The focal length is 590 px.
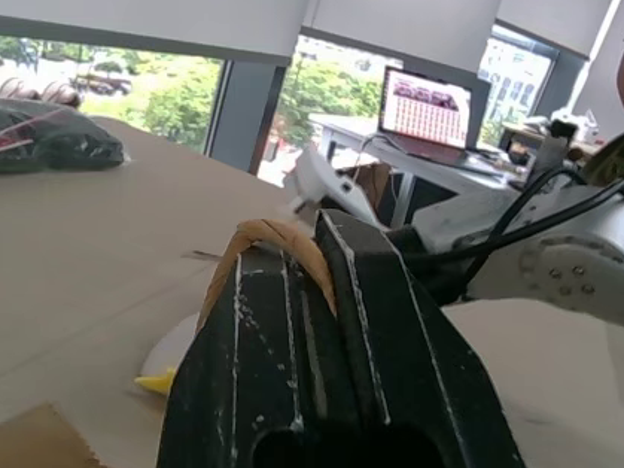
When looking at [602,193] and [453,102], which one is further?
[453,102]

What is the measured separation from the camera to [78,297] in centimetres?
39.4

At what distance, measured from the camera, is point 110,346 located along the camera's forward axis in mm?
357

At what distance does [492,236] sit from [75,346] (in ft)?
0.812

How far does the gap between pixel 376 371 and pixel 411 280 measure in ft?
0.048

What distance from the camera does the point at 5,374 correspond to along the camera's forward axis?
0.998ft

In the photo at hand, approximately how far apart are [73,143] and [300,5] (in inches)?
41.35

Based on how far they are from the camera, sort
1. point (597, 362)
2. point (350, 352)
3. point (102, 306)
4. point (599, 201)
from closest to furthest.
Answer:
point (350, 352) → point (599, 201) → point (102, 306) → point (597, 362)

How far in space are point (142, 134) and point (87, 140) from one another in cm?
18.7

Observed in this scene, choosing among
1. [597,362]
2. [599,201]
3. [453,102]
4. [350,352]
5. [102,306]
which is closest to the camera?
[350,352]

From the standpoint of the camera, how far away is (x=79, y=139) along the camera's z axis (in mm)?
607

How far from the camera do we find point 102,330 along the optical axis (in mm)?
369

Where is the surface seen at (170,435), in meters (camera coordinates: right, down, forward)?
(-0.015, 0.021, 0.060)

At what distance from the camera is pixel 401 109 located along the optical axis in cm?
161.1

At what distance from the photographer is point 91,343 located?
353 millimetres

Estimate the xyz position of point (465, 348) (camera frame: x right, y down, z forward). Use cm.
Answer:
(1.7, 1.2, 6.7)

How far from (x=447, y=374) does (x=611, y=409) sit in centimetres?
48.6

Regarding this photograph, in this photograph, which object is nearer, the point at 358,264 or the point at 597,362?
the point at 358,264

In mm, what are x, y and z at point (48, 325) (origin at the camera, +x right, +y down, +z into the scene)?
(-163, 57, 355)

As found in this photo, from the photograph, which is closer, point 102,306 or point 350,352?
point 350,352

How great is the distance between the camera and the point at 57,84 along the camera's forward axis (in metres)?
1.069

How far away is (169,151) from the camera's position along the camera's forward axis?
2.529ft
